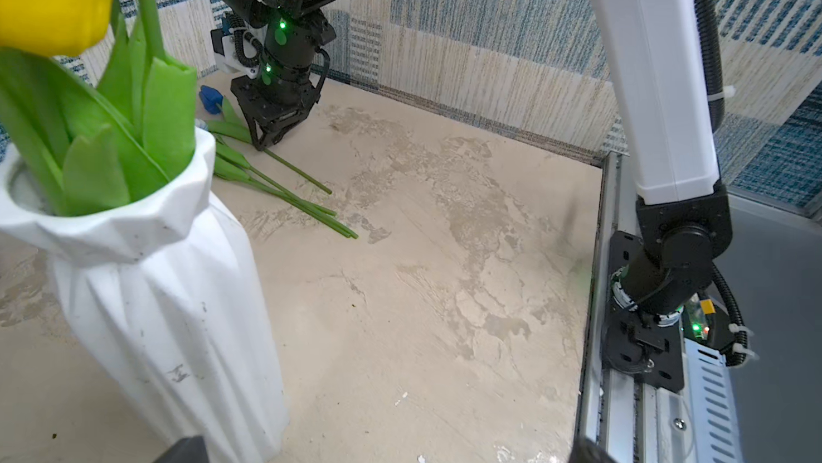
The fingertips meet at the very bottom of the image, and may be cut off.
the big green leaf at (94, 179) approach-axis distance ahead of gripper:
0.05 metres
the white faceted vase lateral offset relative to the gripper:
0.08 metres left
left/right shift for the big green leaf at (94, 179):
0.08 metres left
gripper advance needed to reach the white faceted vase:
0.06 metres
